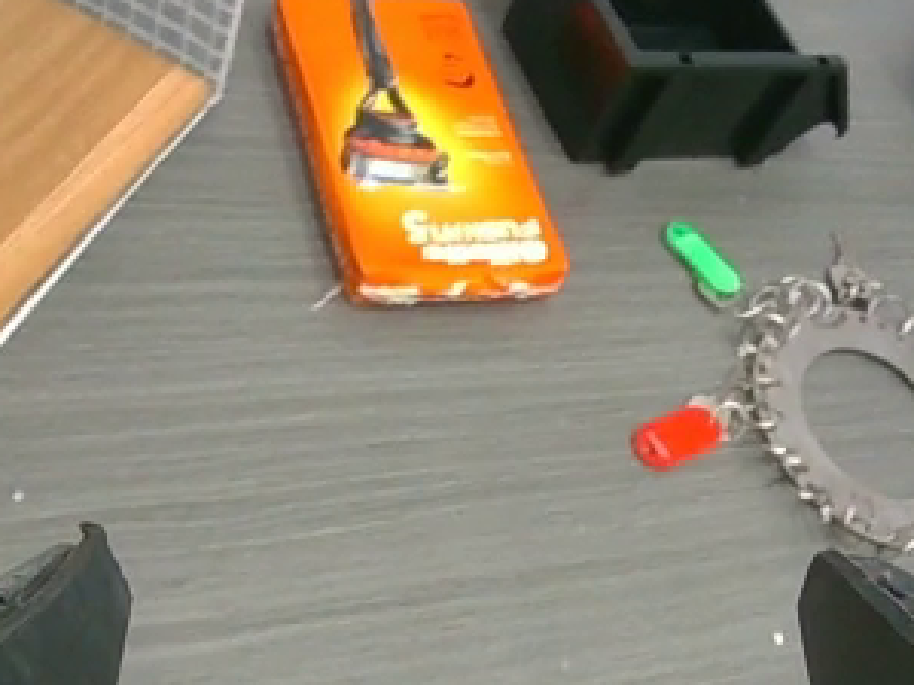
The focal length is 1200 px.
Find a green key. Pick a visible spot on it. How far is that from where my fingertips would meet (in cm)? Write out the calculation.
Where the fingertips would meet: at (472, 582), depth ≈ 14.9 cm
Green key: at (717, 278), depth ≈ 60.2 cm
Ahead = object depth - fingertip depth = 60.2 - 14.9 = 45.3 cm
Right of the fingertips ≈ 11.3 cm
Down from the fingertips ≈ -9.7 cm
Distance = √(ahead² + right² + down²) = √(45.3² + 11.3² + (-9.7)²) = 47.7 cm
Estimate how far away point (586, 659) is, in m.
0.466
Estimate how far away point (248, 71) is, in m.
0.567
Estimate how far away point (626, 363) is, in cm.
55.6
